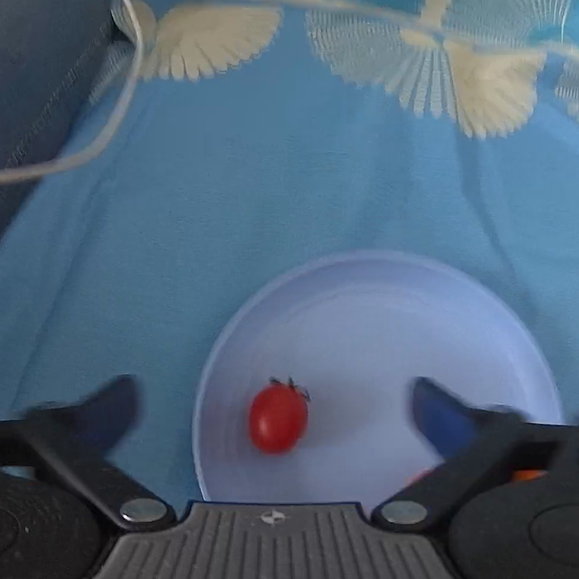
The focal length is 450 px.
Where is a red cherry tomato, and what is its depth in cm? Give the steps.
Location: (280, 410)
Endpoints: (248, 416), (307, 416)
Apparent span = 307 - 248 = 59 px
True span ≈ 2.7 cm
Depth = focal length * true span / apparent span = 450 * 2.7 / 59 = 20.6 cm
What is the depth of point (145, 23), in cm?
37.3
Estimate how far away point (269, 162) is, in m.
0.302
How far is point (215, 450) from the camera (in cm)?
18.8
